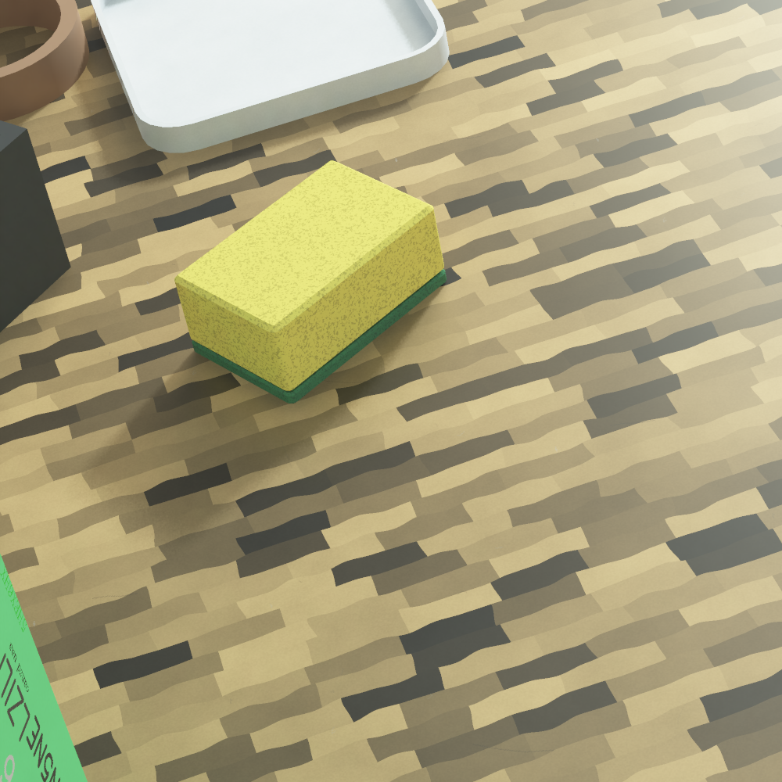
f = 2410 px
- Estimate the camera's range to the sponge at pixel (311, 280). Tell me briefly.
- About 95.5 cm.
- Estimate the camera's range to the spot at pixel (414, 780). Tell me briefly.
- About 81.2 cm.
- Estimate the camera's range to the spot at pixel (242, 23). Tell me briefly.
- About 117.2 cm.
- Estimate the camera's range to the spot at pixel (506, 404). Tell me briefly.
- About 94.3 cm.
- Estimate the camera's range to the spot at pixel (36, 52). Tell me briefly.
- About 114.2 cm.
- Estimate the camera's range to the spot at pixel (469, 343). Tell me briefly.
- About 97.4 cm.
